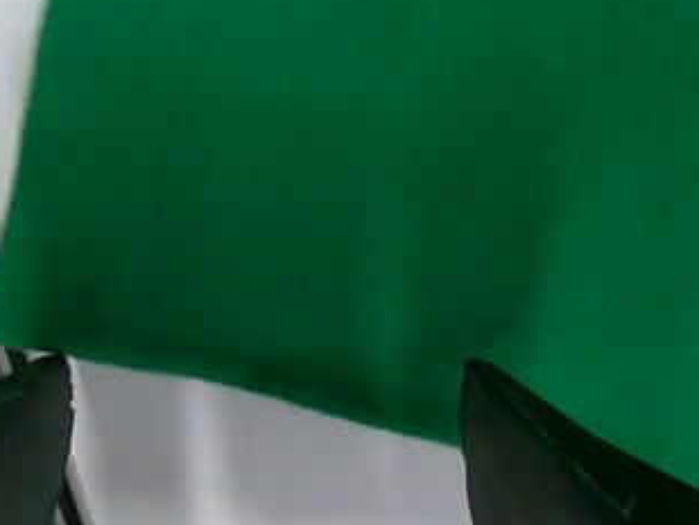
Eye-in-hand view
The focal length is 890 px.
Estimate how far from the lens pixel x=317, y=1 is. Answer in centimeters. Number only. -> 11.6
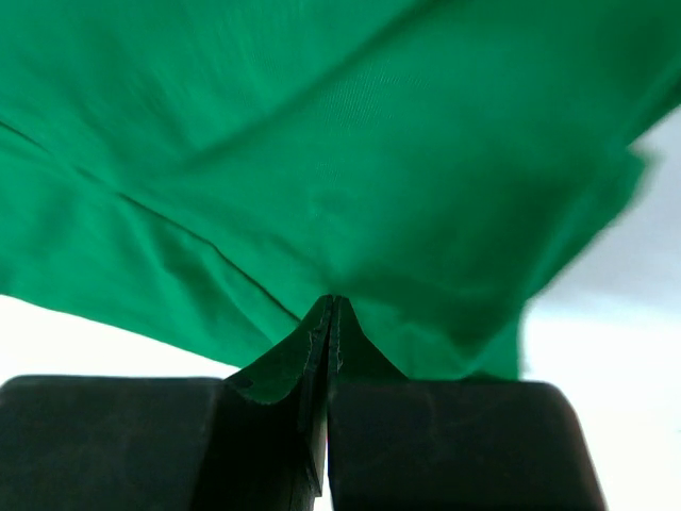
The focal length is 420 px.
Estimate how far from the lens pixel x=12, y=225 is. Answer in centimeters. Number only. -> 16.5
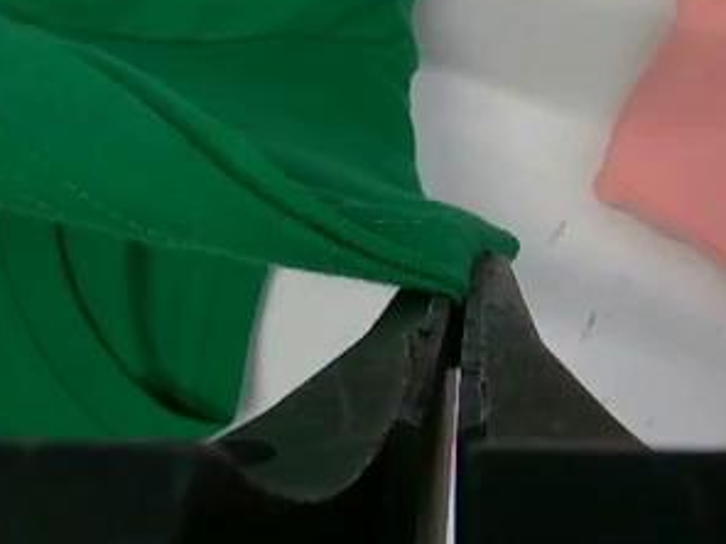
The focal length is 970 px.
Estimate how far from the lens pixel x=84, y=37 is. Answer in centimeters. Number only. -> 32.2
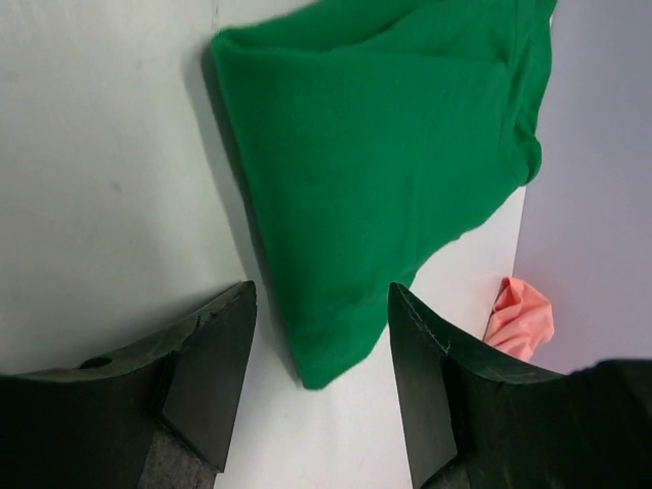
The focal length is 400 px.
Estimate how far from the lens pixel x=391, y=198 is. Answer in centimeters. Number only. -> 15.6
